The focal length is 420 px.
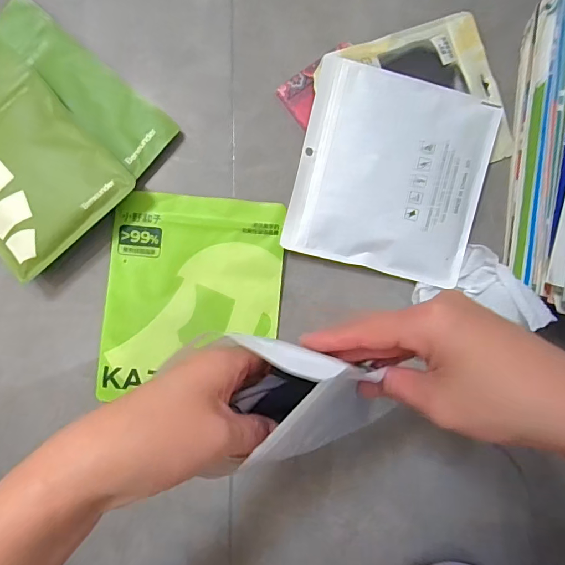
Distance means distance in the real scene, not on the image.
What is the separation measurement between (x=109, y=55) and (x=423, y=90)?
0.32m

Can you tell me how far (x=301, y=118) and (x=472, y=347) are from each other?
0.32m

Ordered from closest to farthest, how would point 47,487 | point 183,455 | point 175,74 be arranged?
point 47,487 → point 183,455 → point 175,74

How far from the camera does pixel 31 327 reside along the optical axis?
0.42 metres

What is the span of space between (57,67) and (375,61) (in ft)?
1.03

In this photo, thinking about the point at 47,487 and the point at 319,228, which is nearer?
the point at 47,487

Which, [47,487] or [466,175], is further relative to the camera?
[466,175]

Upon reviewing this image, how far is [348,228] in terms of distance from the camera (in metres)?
0.41

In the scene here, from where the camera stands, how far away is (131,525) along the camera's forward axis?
1.351 ft

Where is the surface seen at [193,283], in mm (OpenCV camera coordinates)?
(-90, 1, 416)

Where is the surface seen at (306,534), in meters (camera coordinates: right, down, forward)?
(0.024, 0.256, 0.422)

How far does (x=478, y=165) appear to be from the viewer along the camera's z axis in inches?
16.44

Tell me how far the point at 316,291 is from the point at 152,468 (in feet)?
0.89

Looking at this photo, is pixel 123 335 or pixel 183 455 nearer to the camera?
pixel 183 455

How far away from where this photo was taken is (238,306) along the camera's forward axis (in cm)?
42.0

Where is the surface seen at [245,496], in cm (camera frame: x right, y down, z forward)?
(-3.8, 21.5, 41.8)

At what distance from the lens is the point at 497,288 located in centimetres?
38.4

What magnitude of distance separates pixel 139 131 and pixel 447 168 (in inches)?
12.12

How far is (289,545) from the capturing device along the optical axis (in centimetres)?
42.3

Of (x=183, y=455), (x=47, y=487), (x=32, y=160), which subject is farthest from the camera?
(x=32, y=160)

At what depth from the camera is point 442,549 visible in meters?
0.43

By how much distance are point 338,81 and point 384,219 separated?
14.0 centimetres

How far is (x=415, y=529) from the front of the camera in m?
0.43
